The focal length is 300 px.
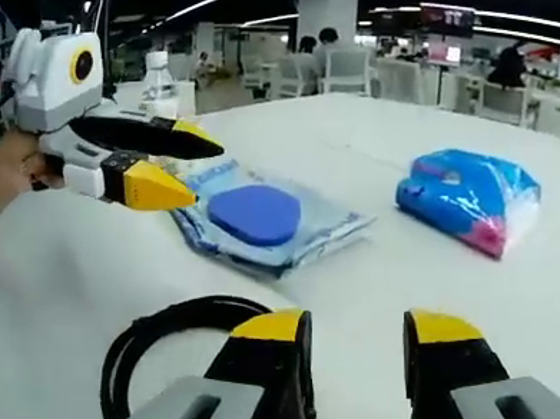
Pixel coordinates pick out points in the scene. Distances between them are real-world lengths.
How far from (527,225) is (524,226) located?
0.042ft

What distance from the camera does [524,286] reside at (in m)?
0.184

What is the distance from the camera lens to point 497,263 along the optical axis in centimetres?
21.6

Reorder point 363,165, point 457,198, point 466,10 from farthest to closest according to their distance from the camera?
point 466,10 > point 363,165 > point 457,198

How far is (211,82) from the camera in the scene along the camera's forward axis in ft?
16.225

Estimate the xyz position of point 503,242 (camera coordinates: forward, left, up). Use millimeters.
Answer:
(208, -186, -33)

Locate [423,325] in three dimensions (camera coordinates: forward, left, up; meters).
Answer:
(0.090, -0.046, -0.041)

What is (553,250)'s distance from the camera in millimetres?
212

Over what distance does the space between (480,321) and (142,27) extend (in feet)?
20.409

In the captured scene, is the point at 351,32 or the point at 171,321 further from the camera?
the point at 351,32

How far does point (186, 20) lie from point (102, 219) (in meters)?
5.746

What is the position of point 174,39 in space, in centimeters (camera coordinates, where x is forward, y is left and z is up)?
(479.9, 214.4, 301.4)

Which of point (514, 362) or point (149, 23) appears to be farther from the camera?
point (149, 23)

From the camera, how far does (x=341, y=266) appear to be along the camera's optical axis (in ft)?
0.798

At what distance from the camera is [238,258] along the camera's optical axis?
24.3cm

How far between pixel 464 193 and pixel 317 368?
0.687 feet

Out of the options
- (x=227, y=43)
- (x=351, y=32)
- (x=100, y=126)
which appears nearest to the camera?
(x=100, y=126)

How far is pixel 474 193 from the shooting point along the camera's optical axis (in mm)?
244

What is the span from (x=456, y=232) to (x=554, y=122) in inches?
109.44

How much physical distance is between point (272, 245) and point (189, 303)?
93 mm

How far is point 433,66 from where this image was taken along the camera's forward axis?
8.810 ft

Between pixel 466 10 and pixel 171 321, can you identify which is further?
pixel 466 10

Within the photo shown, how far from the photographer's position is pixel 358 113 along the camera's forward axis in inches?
31.79
